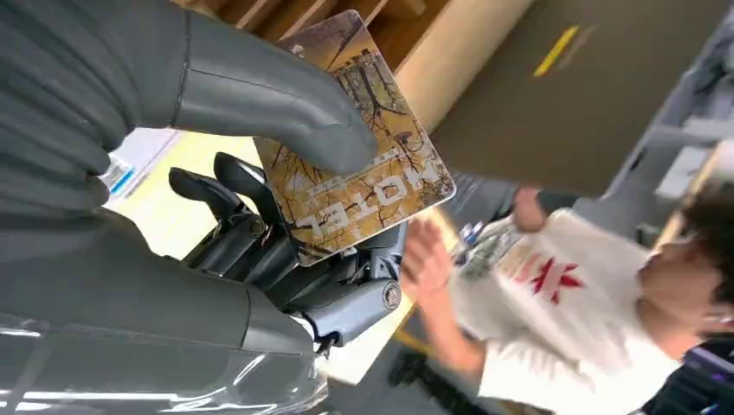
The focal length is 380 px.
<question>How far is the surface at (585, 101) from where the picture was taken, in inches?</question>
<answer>I'd estimate 13.7 inches.</answer>
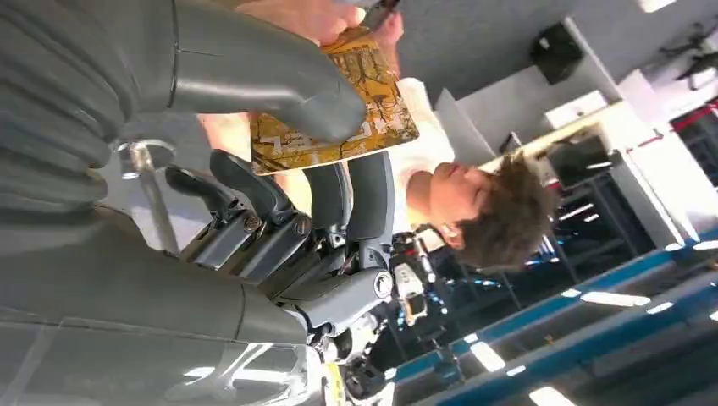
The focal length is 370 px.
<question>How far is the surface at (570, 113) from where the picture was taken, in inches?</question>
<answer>I'd estimate 96.7 inches.</answer>
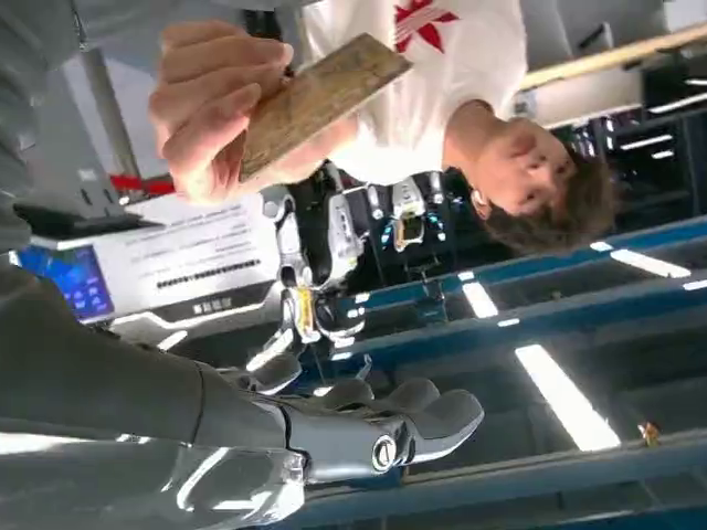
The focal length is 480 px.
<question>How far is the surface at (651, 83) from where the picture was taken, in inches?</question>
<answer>I'd estimate 102.2 inches.</answer>
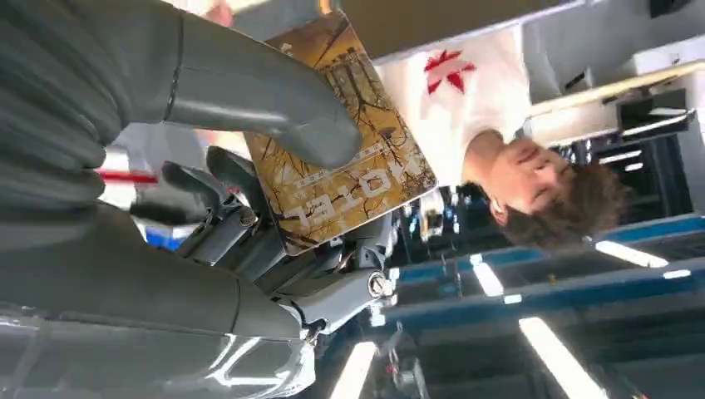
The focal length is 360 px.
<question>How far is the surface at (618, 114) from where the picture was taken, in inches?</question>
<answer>I'd estimate 98.1 inches.</answer>
